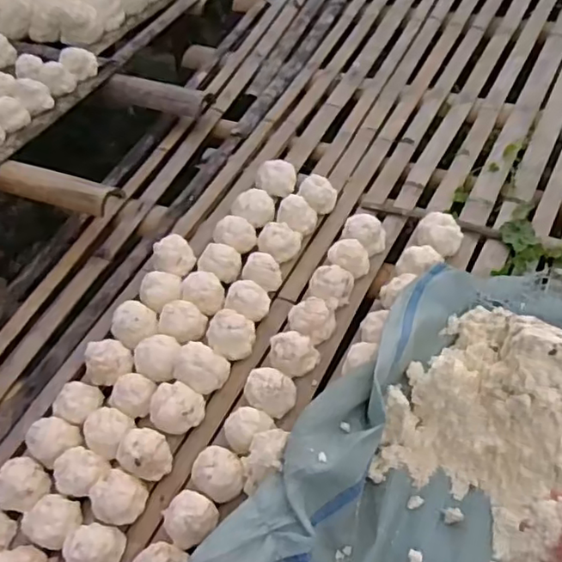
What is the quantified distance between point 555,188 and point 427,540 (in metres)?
0.709

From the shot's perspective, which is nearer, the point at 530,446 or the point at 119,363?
the point at 530,446

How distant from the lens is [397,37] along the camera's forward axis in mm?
1484

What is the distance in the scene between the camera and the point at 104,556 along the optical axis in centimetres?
73.9

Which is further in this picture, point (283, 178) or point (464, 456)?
point (283, 178)

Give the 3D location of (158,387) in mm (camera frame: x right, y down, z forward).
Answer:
(-180, 156, 877)

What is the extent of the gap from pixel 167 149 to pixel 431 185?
0.557m

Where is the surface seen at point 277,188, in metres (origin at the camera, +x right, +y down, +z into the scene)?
(-0.007, -0.178, 1.165)

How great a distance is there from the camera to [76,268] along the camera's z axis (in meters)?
1.118

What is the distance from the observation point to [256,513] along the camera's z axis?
0.719 meters

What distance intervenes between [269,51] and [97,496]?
3.694 ft

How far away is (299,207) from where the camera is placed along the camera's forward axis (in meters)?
1.085

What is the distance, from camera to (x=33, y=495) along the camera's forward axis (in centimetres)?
80.1

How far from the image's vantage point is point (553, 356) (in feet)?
2.459

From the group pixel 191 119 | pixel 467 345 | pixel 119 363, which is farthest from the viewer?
pixel 191 119

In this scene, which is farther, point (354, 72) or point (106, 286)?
point (354, 72)

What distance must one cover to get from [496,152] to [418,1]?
1.937 feet

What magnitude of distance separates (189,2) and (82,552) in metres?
1.363

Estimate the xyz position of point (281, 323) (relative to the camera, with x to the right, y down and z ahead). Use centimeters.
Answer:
(0.1, 7.0, 98.5)

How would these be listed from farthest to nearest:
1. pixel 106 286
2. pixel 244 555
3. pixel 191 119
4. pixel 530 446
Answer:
1. pixel 191 119
2. pixel 106 286
3. pixel 530 446
4. pixel 244 555

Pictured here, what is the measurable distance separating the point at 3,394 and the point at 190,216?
1.528 feet

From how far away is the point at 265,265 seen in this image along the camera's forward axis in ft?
3.293

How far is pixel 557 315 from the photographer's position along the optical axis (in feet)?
3.009
